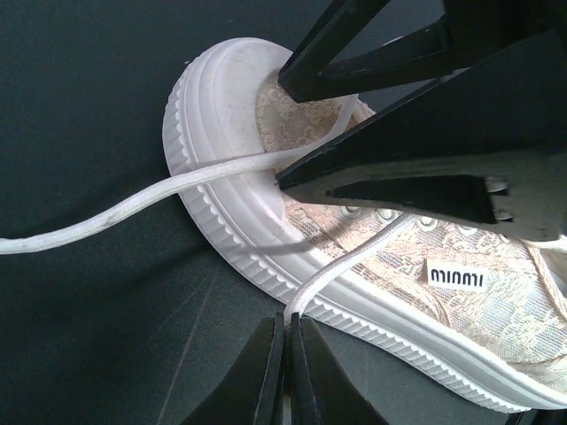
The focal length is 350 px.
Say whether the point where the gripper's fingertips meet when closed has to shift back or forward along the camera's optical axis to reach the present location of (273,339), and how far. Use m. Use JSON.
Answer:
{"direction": "back", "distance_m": 0.020}

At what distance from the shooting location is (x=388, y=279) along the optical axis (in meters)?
0.133

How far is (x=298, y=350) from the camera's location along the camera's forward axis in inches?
2.80

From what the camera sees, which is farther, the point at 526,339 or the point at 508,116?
the point at 526,339

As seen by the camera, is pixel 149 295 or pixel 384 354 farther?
pixel 384 354

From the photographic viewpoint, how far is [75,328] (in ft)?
0.413

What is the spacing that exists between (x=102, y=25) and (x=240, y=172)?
0.121 meters

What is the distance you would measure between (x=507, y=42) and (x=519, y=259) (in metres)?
0.083

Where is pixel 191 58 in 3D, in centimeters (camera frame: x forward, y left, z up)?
(18.9, 5.1, 8.6)

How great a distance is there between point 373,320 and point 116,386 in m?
0.101

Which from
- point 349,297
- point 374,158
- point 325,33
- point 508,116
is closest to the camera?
point 508,116

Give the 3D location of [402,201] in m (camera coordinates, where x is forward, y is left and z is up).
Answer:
(0.107, -0.036, 0.004)

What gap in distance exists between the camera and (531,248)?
0.141 m

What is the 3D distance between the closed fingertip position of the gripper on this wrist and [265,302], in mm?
65

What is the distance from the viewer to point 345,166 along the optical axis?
0.089 metres

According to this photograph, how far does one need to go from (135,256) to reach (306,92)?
9.6 cm

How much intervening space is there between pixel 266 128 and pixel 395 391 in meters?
0.141

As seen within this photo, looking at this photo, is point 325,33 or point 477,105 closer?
point 477,105

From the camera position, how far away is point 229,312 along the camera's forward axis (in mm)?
151

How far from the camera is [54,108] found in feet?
0.490

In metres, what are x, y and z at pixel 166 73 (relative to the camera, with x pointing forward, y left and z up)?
(0.179, 0.061, 0.074)

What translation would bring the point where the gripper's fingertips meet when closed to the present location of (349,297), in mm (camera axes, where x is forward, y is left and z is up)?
(38, -24, 2)

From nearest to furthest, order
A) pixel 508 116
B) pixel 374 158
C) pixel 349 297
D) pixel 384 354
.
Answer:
pixel 508 116, pixel 374 158, pixel 349 297, pixel 384 354

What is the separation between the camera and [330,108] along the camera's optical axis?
0.153 metres

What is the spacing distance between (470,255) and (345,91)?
0.268 ft

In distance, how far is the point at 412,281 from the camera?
0.135m

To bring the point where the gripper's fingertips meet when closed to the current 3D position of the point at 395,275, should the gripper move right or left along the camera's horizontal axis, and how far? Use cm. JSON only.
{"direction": "right", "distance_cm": 4.2}
